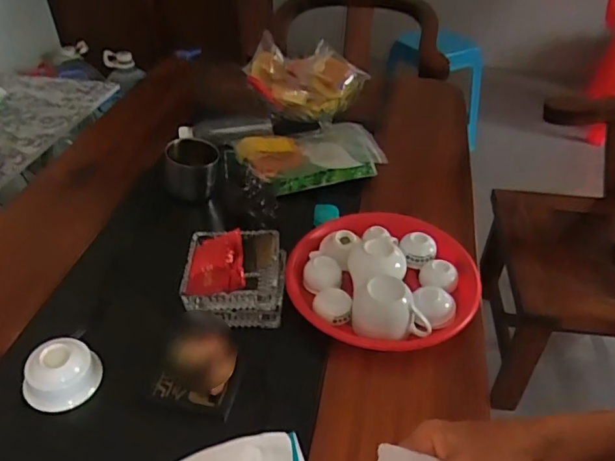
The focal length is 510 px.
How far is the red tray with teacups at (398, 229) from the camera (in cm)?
68.8
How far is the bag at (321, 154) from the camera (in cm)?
94.0
